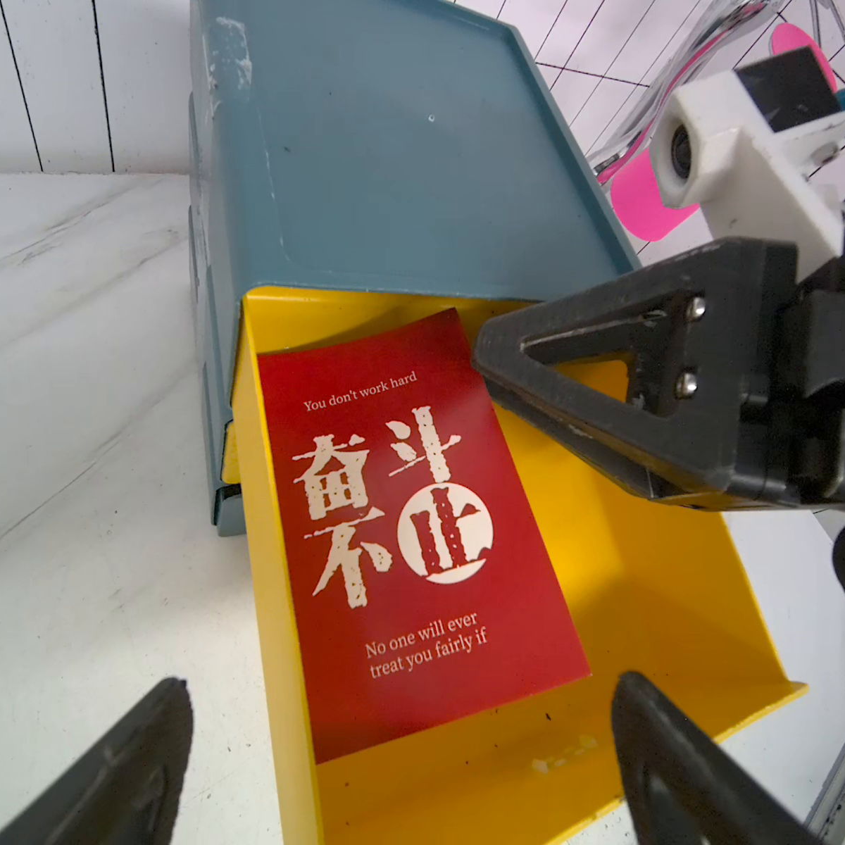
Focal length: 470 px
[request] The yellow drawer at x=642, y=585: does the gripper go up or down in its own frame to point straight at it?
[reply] Move down.
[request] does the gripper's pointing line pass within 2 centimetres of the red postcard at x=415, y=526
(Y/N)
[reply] Y.
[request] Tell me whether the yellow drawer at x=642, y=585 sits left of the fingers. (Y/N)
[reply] N.
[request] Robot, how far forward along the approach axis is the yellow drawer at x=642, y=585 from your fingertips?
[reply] Roughly 10.3 centimetres.
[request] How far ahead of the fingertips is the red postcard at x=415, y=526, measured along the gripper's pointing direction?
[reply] Around 5.4 centimetres to go.
